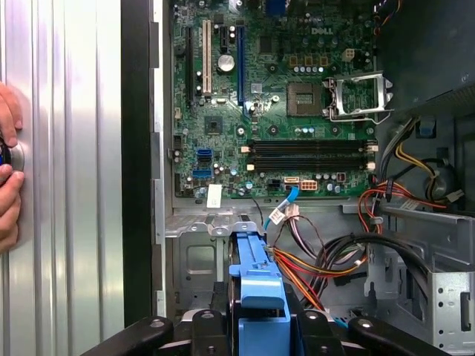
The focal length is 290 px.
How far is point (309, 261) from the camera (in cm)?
35.3
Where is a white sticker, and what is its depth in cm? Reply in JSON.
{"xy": [215, 189], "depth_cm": 29.4}
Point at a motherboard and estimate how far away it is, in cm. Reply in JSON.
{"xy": [254, 61], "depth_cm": 35.1}
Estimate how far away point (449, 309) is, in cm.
21.1
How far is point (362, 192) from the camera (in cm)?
35.4
